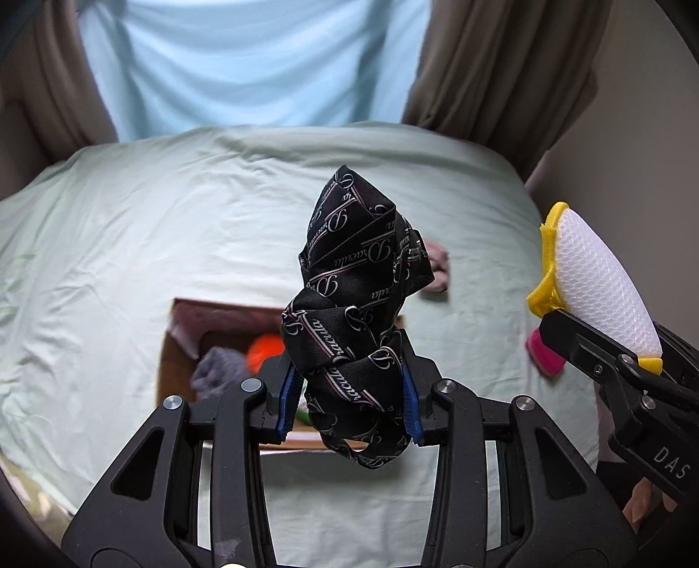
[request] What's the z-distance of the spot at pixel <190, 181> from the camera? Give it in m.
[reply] Approximately 0.536 metres
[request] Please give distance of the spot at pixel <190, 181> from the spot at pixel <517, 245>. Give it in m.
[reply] Approximately 0.795 metres
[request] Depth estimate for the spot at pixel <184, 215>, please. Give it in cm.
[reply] Approximately 48.7 centimetres
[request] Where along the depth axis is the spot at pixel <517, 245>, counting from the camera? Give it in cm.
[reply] Approximately 55.6 centimetres
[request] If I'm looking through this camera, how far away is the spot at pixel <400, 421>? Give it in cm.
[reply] Approximately 9.5 centimetres
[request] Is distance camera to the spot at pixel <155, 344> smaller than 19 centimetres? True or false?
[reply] False
